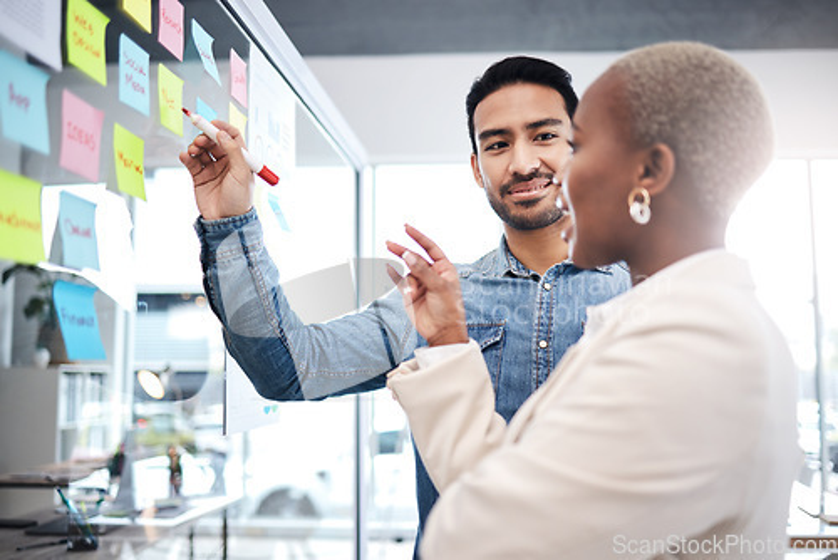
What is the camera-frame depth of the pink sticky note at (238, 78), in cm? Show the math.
Opposite edges: (230, 49), (246, 107)
Actual size across the line of sight ~ 11.2 cm
Size in pixels = sqrt((246 - 230)**2 + (107 - 49)**2) = 60 px
Focal length ~ 670 px
Depth = focal length * actual size / size in pixels = 670 * 11.2 / 60 = 125.1 cm
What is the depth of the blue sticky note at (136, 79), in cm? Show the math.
Opposite edges: (121, 33), (148, 116)
Actual size across the line of sight ~ 11.6 cm
Size in pixels = sqrt((148 - 121)**2 + (116 - 33)**2) = 87 px
Depth = focal length * actual size / size in pixels = 670 * 11.6 / 87 = 89.3 cm
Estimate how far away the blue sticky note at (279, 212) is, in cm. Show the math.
Opposite edges: (270, 192), (286, 232)
Actual size across the line of sight ~ 9.5 cm
Size in pixels = sqrt((286 - 270)**2 + (232 - 192)**2) = 43 px
Depth = focal length * actual size / size in pixels = 670 * 9.5 / 43 = 148.0 cm
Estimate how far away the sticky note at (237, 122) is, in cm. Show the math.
Opposite edges: (230, 101), (246, 138)
Actual size across the line of sight ~ 7.5 cm
Size in pixels = sqrt((246 - 230)**2 + (138 - 101)**2) = 40 px
Depth = focal length * actual size / size in pixels = 670 * 7.5 / 40 = 125.6 cm
